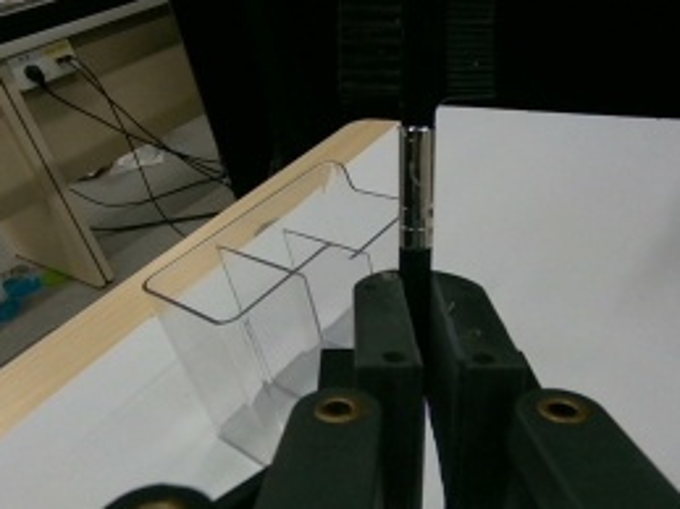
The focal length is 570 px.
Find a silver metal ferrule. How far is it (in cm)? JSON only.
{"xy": [416, 135], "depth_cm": 9.7}
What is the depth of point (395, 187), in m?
0.498
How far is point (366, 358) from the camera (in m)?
0.080
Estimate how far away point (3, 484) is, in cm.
30.4
